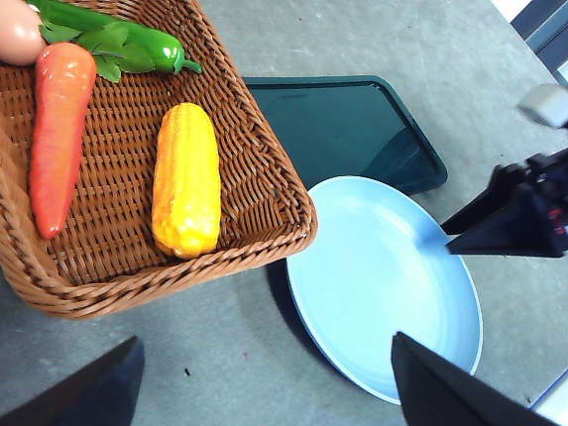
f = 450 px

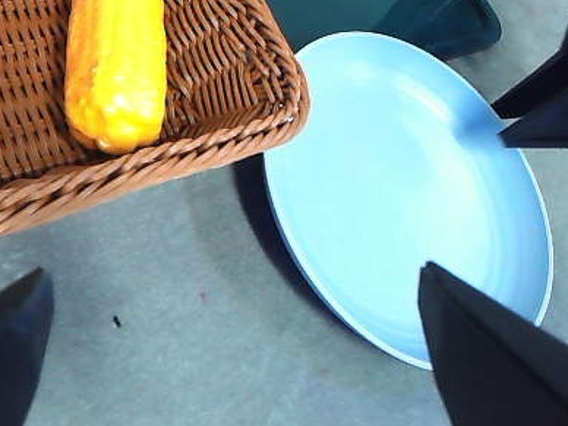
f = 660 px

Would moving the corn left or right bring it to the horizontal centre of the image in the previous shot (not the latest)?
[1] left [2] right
[2]
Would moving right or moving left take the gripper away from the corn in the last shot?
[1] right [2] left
[1]
